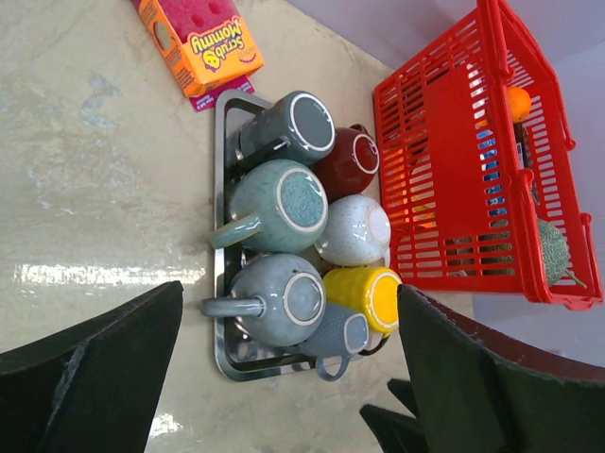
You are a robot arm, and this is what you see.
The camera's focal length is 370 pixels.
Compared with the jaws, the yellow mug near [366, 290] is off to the right.
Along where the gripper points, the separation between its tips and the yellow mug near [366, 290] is 0.159 m.
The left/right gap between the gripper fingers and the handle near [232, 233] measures 0.066 m left.
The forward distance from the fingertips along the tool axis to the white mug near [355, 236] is 0.219 m.
